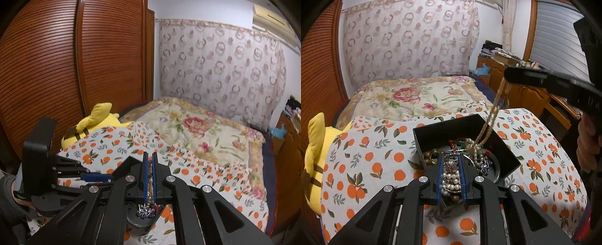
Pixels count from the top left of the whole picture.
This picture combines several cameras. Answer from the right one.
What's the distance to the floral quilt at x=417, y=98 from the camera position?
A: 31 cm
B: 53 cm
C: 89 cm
C: 89 cm

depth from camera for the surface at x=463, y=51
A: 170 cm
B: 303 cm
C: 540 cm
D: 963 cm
A: 170 cm

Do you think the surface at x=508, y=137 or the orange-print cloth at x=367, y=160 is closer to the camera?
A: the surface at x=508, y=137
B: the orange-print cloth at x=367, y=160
B: the orange-print cloth at x=367, y=160

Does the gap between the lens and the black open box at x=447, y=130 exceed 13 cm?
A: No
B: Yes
B: Yes

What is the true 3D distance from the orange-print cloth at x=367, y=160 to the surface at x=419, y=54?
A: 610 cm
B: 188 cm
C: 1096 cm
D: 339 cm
B: 188 cm

